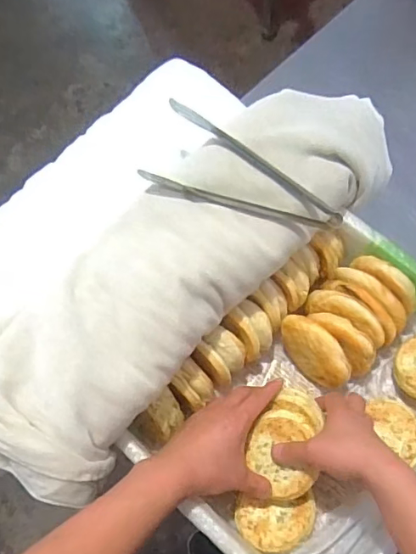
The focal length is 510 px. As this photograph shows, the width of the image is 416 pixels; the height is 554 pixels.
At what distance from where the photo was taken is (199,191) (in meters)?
0.588

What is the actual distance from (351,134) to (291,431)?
374 millimetres

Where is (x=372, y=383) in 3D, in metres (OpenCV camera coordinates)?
(0.230, 0.150, 0.693)

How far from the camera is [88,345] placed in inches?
20.85

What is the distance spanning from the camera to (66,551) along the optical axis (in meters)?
0.413

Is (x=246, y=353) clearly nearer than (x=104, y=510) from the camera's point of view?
No

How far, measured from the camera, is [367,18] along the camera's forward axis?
3.285ft

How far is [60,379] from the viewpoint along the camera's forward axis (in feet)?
1.664

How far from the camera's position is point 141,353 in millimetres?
542

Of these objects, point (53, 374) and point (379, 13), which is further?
point (379, 13)

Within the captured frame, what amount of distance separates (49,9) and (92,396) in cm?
202.5

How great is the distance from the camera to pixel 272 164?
0.593 metres

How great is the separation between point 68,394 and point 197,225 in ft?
0.739

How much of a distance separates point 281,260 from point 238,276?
0.064 m

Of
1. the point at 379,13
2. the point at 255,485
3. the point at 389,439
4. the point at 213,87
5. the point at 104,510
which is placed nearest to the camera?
the point at 104,510

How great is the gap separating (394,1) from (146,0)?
1334mm

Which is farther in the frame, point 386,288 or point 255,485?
point 386,288

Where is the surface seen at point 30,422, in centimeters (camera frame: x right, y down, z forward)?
(-17.5, 14.5, 50.4)

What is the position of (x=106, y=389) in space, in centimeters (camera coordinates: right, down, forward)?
(-10.4, 11.7, 52.2)

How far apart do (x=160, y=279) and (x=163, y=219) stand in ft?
0.247

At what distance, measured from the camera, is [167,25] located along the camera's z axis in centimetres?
201.8

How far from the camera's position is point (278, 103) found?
0.612m

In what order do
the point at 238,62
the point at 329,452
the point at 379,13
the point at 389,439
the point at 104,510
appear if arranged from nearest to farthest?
the point at 104,510 → the point at 329,452 → the point at 389,439 → the point at 379,13 → the point at 238,62
